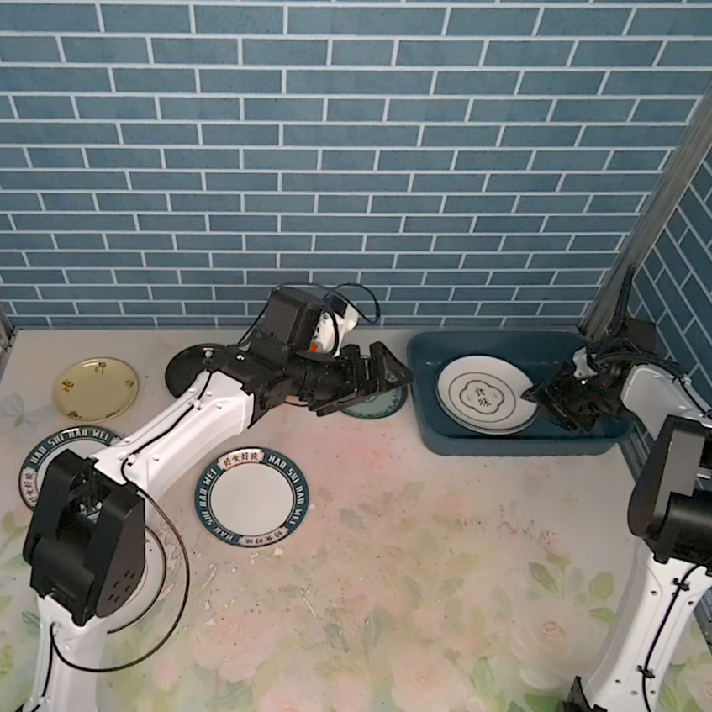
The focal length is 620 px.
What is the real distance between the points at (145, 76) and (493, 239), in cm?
65.0
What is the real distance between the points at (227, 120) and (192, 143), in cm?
6.9
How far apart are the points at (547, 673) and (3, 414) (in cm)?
96.6
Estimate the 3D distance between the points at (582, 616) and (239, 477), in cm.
54.5
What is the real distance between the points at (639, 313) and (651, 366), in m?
0.460
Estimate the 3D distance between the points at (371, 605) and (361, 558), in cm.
7.5
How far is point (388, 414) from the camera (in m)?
1.097
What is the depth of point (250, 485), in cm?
101.9
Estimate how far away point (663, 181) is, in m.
1.019
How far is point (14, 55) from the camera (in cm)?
88.2
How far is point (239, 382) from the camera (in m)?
0.652
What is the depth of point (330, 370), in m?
0.771
